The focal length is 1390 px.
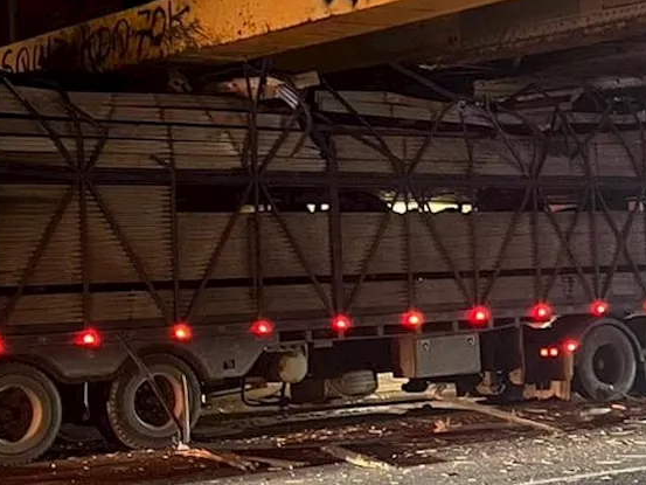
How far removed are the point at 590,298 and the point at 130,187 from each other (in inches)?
228

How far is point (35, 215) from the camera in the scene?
12.9 metres

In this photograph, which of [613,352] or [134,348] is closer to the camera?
[134,348]

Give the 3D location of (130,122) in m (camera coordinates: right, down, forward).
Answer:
(-1.83, -1.15, 13.45)

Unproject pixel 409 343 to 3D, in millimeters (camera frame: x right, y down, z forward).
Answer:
(929, 1078, 14941)

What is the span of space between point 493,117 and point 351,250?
8.32 ft

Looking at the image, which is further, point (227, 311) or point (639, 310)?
point (639, 310)

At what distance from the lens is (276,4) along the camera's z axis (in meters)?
13.7

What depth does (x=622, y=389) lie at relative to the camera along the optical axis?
16277mm

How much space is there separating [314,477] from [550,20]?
5325 millimetres

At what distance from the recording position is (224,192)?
14.0m

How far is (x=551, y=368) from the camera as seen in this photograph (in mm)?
15942

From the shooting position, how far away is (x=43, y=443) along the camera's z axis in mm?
12877

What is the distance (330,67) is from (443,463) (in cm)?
626

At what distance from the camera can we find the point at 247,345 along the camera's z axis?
13.9 m

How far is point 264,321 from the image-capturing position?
1391cm

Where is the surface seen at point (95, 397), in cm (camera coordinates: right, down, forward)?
(-214, 146, 1348)

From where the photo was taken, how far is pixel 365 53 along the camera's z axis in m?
15.8

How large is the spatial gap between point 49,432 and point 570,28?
247 inches

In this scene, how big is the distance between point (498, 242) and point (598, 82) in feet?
11.2
